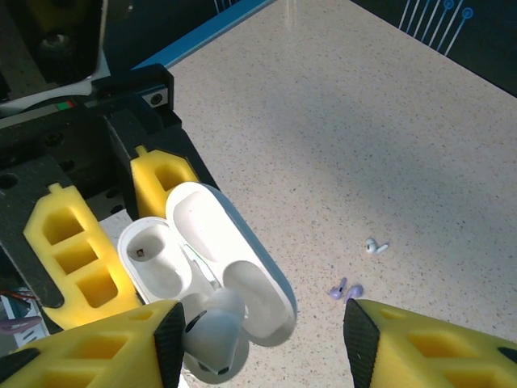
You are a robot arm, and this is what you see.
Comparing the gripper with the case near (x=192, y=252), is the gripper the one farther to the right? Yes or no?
Yes

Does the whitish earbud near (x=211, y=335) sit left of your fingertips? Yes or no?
Yes

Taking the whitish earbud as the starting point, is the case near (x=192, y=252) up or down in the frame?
Up

